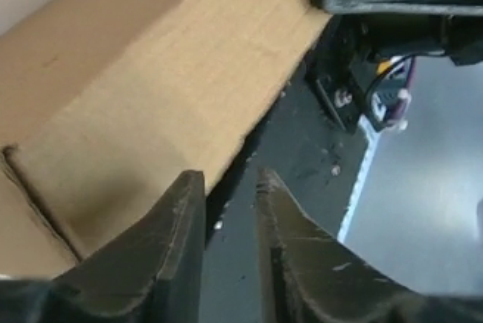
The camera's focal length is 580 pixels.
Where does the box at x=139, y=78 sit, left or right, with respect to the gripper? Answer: Going by the photo, left.
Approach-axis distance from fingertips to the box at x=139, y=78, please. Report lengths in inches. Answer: It's 0.9 in.
